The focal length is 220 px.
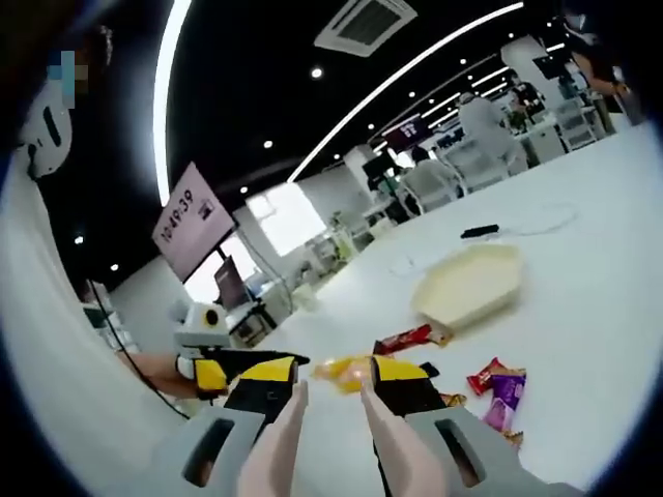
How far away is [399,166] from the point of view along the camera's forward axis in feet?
12.960

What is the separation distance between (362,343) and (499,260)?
0.301m

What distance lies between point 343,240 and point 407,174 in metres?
2.297

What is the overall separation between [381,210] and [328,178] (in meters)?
2.644

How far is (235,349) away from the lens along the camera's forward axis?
10.81 inches

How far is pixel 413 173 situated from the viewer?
1.971 m

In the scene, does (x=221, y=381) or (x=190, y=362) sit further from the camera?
(x=190, y=362)

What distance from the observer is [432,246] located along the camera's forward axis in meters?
0.609

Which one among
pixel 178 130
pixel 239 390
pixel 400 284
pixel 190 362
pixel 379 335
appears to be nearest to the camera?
pixel 239 390

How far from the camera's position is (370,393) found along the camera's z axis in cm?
7.4

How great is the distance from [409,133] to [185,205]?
2.674 m

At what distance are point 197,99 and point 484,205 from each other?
286.9 centimetres

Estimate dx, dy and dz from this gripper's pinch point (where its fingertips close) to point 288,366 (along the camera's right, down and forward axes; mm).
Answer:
(-33, -6, -38)

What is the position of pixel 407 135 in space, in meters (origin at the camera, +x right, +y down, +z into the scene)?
(0.936, -1.582, 2.420)

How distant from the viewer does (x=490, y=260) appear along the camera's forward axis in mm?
335

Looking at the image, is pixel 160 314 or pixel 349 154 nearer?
pixel 160 314

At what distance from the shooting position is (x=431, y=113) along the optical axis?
442.6 centimetres

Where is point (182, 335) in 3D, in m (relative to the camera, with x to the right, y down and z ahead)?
(-0.199, 0.103, 0.222)

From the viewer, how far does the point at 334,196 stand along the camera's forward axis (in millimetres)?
5792

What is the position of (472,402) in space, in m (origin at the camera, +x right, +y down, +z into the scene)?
(0.139, 0.147, 0.153)

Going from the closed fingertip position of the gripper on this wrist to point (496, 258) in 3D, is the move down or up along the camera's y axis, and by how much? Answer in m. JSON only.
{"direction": "up", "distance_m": 0.053}

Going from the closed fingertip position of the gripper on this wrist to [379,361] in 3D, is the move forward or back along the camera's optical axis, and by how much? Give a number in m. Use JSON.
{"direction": "back", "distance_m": 0.033}

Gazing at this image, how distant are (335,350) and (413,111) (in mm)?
6072

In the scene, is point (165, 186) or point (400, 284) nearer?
point (400, 284)

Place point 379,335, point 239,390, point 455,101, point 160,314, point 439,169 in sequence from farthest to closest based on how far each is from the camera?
point 455,101 → point 160,314 → point 439,169 → point 379,335 → point 239,390

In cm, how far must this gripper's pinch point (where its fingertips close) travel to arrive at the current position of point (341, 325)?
40.5

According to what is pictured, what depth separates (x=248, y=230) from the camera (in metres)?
4.754
